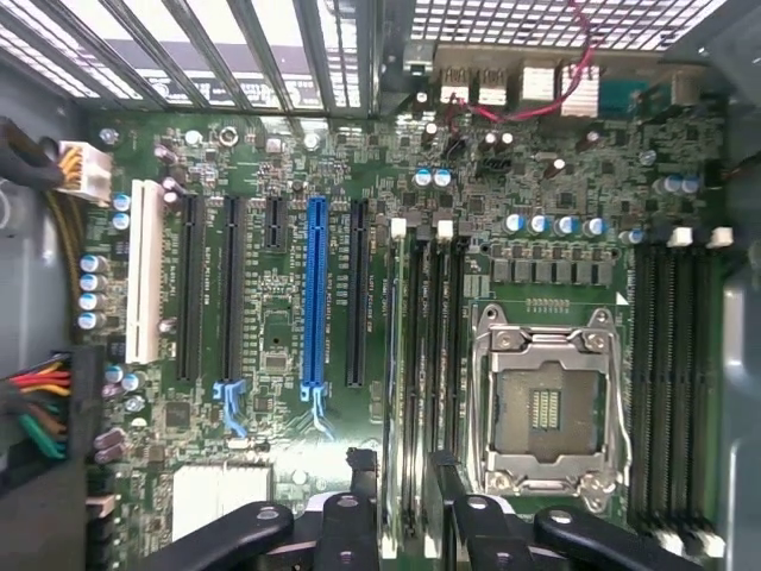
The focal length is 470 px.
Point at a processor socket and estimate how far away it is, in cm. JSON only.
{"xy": [548, 434], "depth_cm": 23.5}
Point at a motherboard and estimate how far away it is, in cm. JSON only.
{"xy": [447, 278], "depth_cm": 23.7}
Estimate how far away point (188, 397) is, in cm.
23.3
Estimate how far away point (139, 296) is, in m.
0.220
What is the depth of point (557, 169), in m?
0.229
